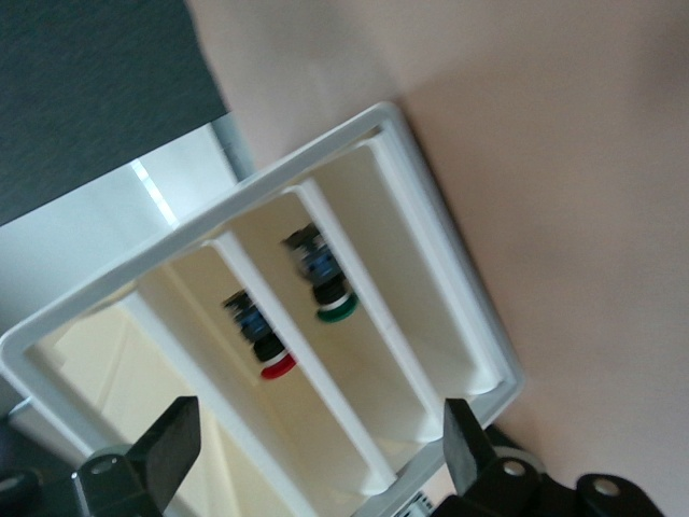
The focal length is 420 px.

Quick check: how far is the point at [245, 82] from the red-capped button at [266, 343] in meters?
0.369
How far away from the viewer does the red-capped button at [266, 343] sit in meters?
0.350
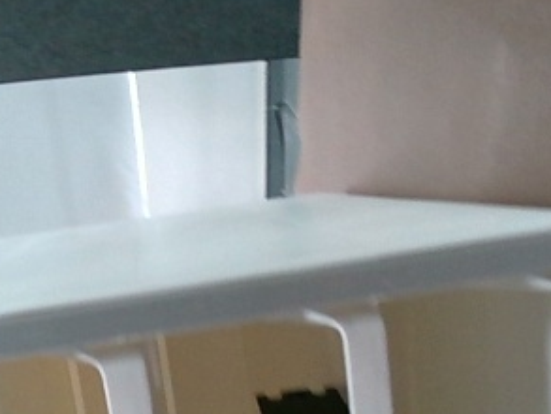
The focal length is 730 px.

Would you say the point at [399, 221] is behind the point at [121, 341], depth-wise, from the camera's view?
Yes
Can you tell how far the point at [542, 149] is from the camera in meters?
0.285
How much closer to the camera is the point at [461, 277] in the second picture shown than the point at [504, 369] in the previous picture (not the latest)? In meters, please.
0.177
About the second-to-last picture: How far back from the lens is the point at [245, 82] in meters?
0.547
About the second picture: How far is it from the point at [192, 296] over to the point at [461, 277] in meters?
0.073
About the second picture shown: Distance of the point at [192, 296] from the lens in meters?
0.186
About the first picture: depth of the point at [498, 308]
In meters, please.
0.354
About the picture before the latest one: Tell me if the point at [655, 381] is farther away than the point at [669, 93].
Yes
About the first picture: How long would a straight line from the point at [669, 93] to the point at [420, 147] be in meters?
0.172
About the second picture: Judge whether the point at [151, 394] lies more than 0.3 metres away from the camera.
No
